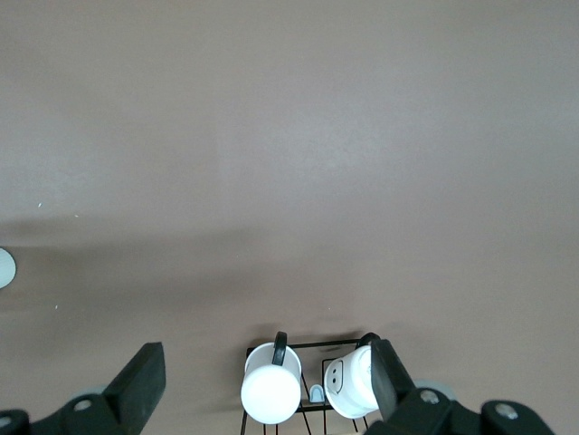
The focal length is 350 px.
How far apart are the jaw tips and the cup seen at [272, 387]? 0.378 m
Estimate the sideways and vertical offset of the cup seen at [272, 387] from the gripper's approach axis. left: 0.013 m, then down: 0.217 m
